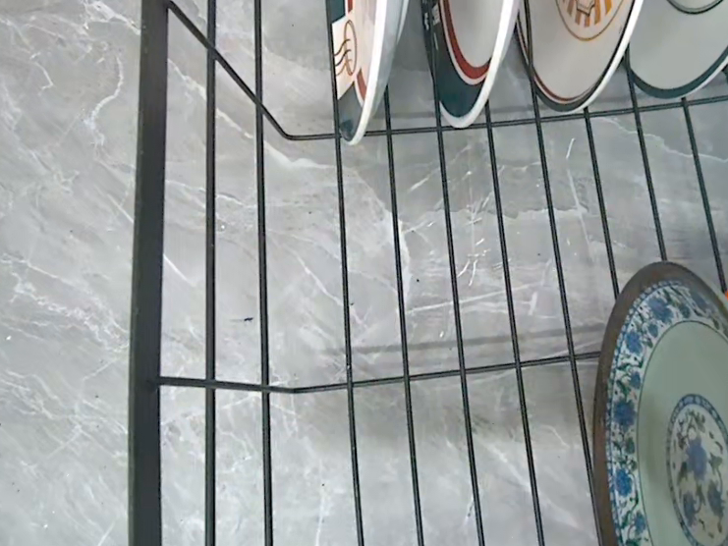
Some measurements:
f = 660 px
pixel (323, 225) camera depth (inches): 14.2
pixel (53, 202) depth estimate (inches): 15.3
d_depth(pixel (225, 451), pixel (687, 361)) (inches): 3.9
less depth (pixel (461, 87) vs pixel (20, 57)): pixel (461, 87)
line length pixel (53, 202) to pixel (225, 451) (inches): 6.2
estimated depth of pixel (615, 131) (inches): 13.5
